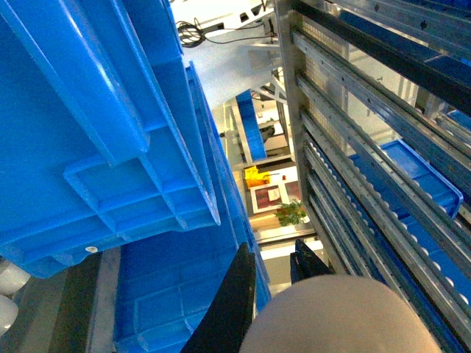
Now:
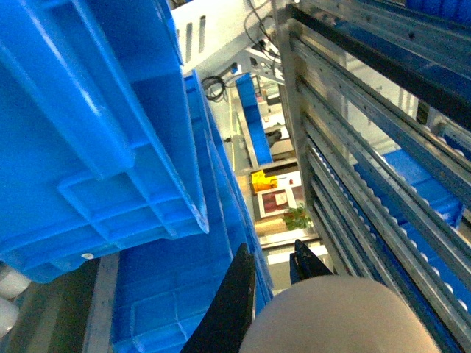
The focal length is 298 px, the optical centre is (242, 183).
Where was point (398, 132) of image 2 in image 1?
[405, 126]
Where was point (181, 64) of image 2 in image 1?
[182, 53]
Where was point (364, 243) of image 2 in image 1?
[362, 237]
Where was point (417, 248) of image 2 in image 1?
[418, 242]
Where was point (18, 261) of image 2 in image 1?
[17, 255]
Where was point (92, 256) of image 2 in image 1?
[96, 249]
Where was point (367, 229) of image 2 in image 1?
[365, 223]
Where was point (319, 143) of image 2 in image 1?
[317, 138]
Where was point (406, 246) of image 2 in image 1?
[407, 240]
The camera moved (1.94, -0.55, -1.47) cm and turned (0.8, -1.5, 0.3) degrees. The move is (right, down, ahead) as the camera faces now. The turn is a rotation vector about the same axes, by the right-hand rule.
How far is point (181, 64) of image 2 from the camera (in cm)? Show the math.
In image 1: (182, 53)
Lens distortion: small
Corrected for the turn = (182, 53) rotated by (-0.8, 1.5, -0.3) degrees = (190, 59)
Disparity in x = 190 − 181 = 9 px, too small to triangulate
Estimated depth ≈ 65.8 cm
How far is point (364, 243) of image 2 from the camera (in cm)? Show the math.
In image 1: (362, 237)
Lens distortion: small
Corrected for the turn = (362, 237) rotated by (-0.8, 1.5, -0.3) degrees = (372, 241)
Disparity in x = 372 − 364 = 8 px, too small to triangulate
Estimated depth ≈ 91.6 cm
